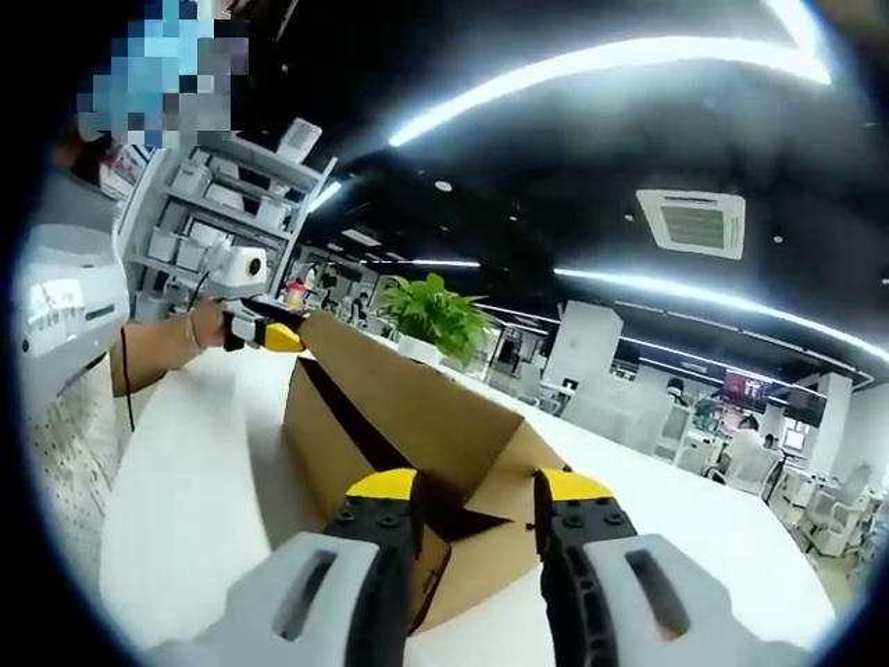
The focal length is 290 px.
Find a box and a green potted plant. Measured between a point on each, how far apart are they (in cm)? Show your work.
Box: pixel (368, 409), depth: about 13.8 cm
Green potted plant: pixel (439, 323), depth: about 84.6 cm
Difference in the image plane: about 8.6 cm
Depth difference = 84.6 - 13.8 = 70.8 cm
Straight-line distance = sqrt(difference in the image plane^2 + depth difference^2) = sqrt(8.6^2 + 70.8^2) = 71.3 cm
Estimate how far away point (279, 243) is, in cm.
205.1
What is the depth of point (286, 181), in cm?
210.2
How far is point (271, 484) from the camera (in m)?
0.189
